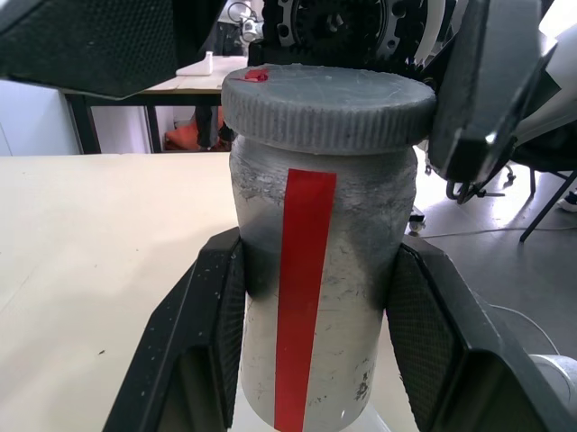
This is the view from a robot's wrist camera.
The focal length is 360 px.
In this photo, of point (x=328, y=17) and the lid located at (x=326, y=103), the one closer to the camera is the lid located at (x=326, y=103).
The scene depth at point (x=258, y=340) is 93 mm.
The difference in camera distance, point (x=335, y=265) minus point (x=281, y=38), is -28 mm.
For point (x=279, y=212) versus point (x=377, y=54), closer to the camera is point (x=279, y=212).
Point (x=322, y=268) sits 75 mm from the camera.
